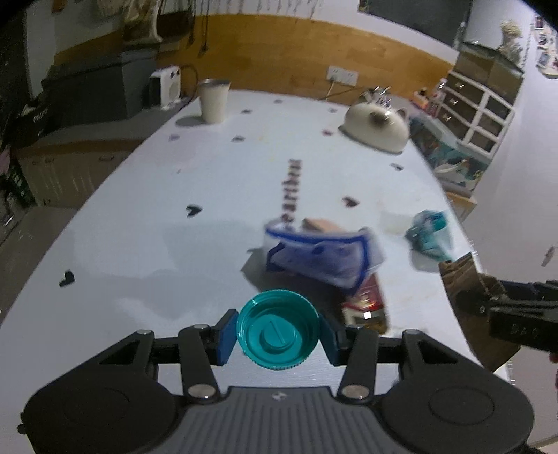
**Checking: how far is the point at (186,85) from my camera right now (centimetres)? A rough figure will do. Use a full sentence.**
The camera is separated from the point at (186,85) by 129 cm.

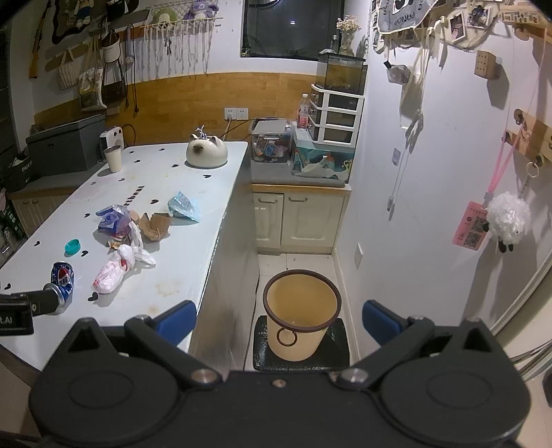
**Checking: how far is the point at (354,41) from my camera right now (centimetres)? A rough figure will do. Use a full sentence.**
The camera is separated from the point at (354,41) by 103 cm.

